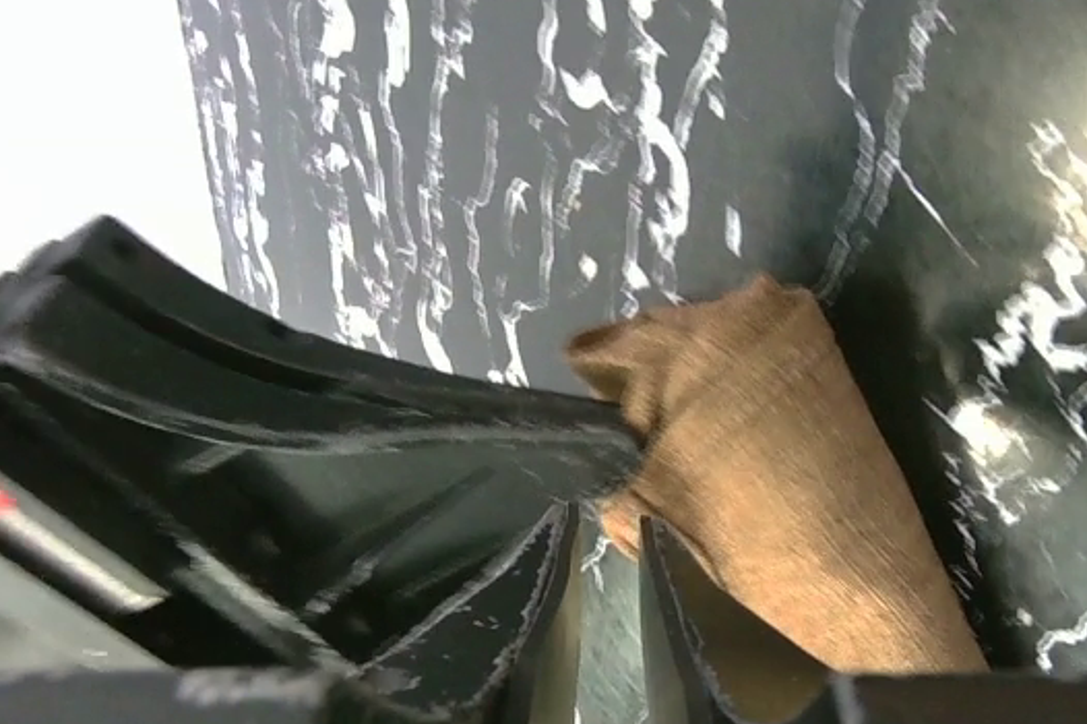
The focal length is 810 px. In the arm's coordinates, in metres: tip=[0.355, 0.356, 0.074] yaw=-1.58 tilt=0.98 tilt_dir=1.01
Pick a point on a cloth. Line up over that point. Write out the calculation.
Cloth: pixel (771, 468)
Where the gripper would land: (734, 474)
Error right in the image ~ 0.007 m
Error up in the image ~ 0.004 m
Image right, in the arm's axes = (cos(yaw), sin(yaw)) = (cos(-1.58), sin(-1.58)) = (-0.009, -1.000)
Image up, in the arm's axes = (-sin(yaw), cos(yaw)) = (1.000, -0.009)
Move = error right * image right + error up * image up = 0.007 * (-0.009, -1.000) + 0.004 * (1.000, -0.009) = (0.004, -0.007) m
Goal = tip + move = (0.355, 0.356) + (0.004, -0.007) = (0.359, 0.349) m
Length of the move = sqrt(0.004**2 + (-0.007)**2) = 0.008 m
Already lined up (within 0.02 m)? 0.008 < 0.02, so yes
